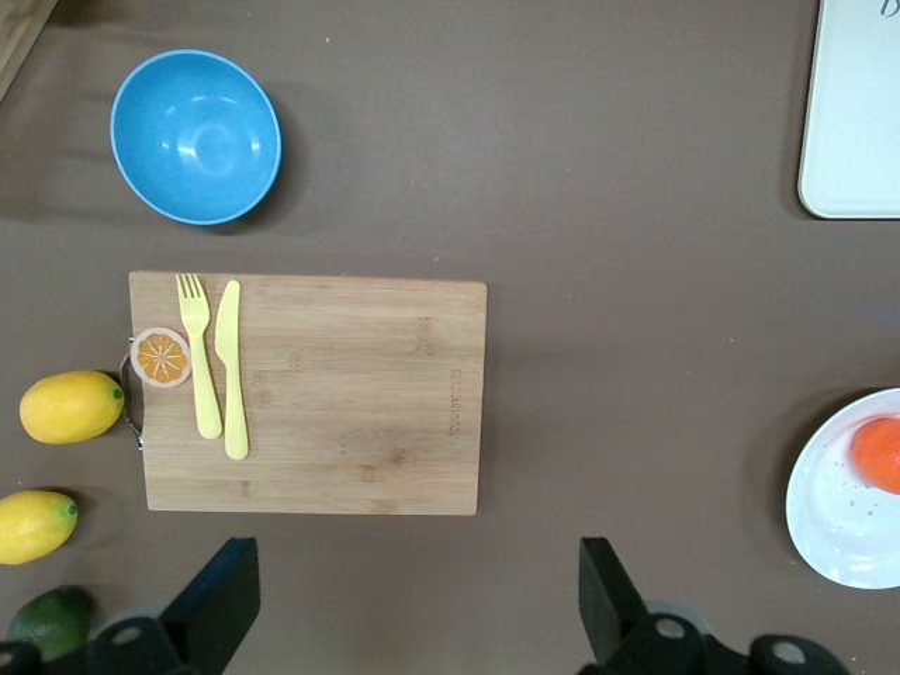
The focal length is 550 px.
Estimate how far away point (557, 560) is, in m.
0.582
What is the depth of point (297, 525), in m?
0.559
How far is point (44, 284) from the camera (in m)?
0.502
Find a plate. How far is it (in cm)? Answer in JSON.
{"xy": [841, 519], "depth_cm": 58.8}
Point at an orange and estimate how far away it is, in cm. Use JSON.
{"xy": [161, 352], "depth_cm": 50.1}
